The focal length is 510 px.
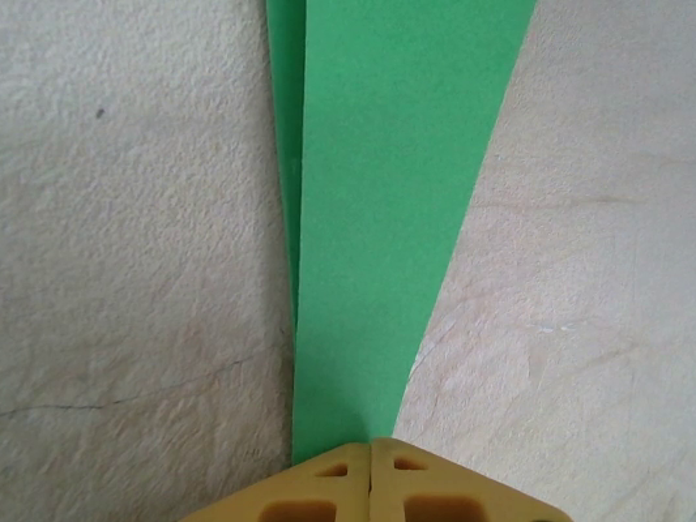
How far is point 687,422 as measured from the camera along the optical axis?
171 millimetres

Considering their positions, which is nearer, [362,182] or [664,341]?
[362,182]

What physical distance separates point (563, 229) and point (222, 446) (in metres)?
0.096

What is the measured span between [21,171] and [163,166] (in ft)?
0.057

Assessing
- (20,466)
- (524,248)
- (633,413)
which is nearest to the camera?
(20,466)

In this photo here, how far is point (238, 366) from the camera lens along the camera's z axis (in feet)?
0.267

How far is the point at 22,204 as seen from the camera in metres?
0.065

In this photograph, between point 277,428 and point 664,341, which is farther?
point 664,341

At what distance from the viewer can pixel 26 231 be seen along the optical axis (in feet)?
0.215

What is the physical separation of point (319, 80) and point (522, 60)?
0.197 ft

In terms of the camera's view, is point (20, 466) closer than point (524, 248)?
Yes

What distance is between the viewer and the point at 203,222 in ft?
0.255

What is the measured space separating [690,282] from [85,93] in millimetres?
184

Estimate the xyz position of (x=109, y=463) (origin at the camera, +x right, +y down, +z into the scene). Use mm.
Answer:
(-34, 29, 71)

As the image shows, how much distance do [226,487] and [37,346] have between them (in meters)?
0.036

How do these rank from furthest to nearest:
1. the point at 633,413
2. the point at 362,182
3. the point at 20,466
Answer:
the point at 633,413, the point at 362,182, the point at 20,466

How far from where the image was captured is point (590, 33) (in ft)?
0.432

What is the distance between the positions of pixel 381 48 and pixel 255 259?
4.1 cm

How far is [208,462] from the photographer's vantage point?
0.259 feet

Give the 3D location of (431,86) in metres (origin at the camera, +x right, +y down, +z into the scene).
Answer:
(0.015, -0.031, 0.092)

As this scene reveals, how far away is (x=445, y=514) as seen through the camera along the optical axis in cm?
7.1

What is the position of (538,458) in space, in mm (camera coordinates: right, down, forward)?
(48, 50, 125)

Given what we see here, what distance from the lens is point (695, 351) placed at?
6.78 inches
